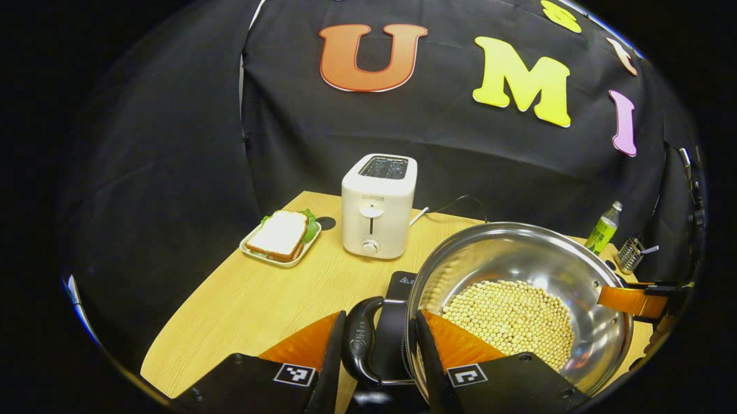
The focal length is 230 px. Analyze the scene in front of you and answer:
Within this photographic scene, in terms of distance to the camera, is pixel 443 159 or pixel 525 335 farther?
pixel 443 159

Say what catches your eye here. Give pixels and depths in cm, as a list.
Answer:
- bean-filled steel pot (521,299): 18.7 cm

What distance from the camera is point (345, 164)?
65.6 cm

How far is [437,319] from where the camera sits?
11.7cm

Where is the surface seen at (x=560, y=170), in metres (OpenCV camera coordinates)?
(0.608, -0.148, 0.501)

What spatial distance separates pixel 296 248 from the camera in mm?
372

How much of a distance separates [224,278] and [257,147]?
20.21 inches

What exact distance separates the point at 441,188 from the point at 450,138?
172 millimetres

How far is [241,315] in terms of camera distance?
0.254m

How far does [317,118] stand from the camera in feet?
1.971

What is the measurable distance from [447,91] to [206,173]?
29.45 inches

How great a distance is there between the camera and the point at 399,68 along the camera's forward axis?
1.650 feet

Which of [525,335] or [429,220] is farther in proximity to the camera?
[429,220]

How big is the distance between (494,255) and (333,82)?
2.073ft

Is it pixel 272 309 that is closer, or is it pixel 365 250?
pixel 272 309

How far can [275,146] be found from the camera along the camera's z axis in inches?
25.94

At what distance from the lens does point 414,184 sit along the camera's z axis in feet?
1.190

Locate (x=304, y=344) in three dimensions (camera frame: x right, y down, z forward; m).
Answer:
(-0.036, 0.080, 0.090)
